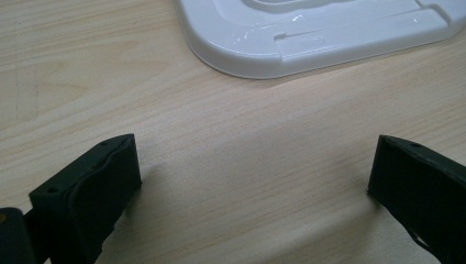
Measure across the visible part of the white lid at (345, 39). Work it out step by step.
Physical size ~ 13.7 cm
Edge pixels: (187, 39), (440, 39)
Apparent size = 440 - 187 = 253 px
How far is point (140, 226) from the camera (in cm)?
9.2
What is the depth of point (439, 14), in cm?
12.6
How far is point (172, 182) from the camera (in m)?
0.099
